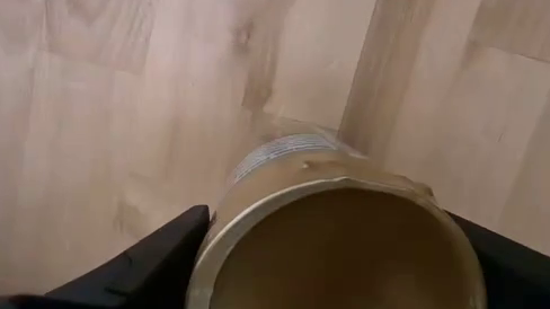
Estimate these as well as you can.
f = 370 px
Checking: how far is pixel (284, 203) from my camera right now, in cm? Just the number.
6.8

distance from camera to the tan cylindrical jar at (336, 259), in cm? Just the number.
7.4

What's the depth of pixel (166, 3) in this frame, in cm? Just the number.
15.8

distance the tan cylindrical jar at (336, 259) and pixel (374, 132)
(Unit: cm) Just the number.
11.0

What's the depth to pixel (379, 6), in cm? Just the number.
16.3

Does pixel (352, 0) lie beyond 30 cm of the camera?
no

